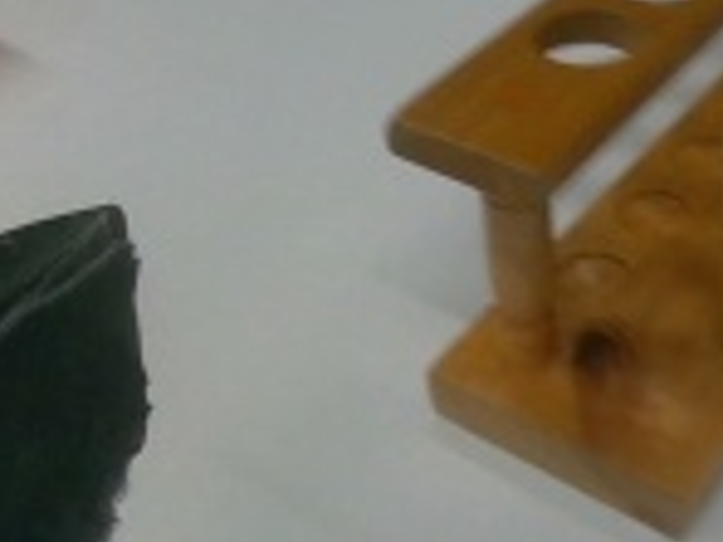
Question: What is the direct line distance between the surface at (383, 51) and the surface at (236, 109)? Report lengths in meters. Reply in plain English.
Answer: Looks like 0.059 metres.

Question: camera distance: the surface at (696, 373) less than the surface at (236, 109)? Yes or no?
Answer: Yes.

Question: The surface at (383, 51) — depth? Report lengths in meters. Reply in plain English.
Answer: I'd say 0.392 metres.

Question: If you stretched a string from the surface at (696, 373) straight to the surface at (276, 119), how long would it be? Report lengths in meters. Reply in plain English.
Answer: They're about 0.185 metres apart.

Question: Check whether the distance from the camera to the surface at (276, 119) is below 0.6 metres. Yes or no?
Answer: Yes.

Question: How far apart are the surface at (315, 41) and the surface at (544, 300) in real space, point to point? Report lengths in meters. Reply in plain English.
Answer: Approximately 0.206 metres.

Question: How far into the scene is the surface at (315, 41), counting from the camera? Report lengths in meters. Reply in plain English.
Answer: I'd estimate 0.404 metres.

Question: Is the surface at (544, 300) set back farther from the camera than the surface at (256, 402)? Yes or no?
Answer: No.

